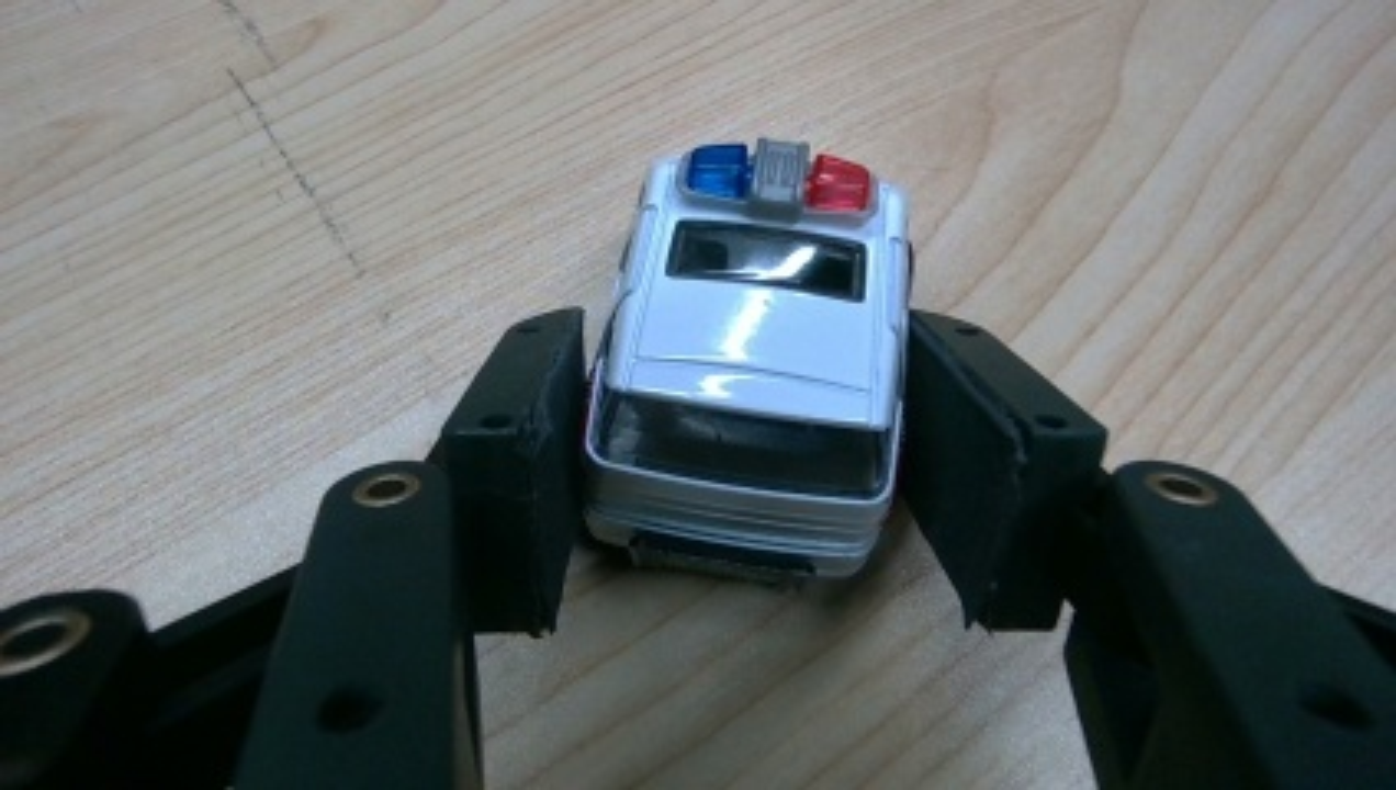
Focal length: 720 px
Q: The small white toy police car at column 742, row 416 — how wide is it in reality? (in centimeters)
A: 3.6
Q: The small white toy police car at column 742, row 416 — depth? (in centimeters)
A: 8.3
Q: Give an estimate of the overall length of the small white toy police car at column 742, row 416. (in centimeters)
A: 5.7
